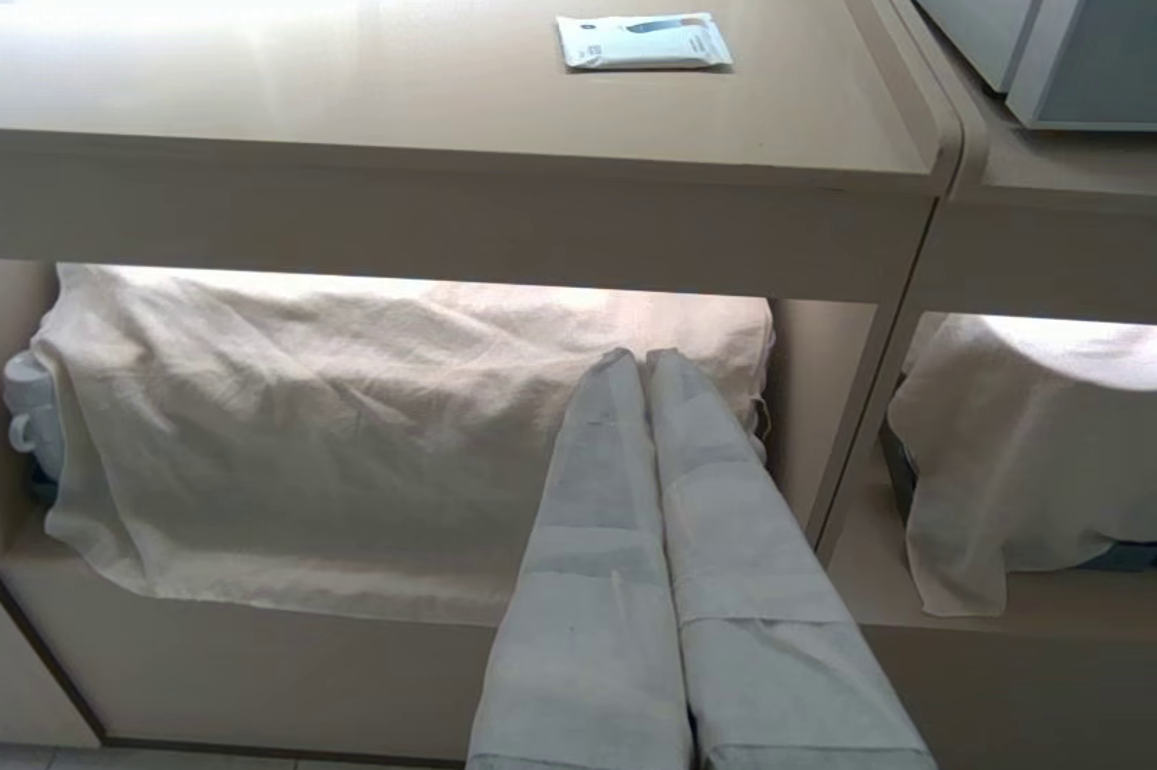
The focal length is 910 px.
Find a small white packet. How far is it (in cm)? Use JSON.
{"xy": [629, 41], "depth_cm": 68.5}
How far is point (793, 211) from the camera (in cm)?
58.1
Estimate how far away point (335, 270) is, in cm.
63.6
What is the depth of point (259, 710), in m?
1.11
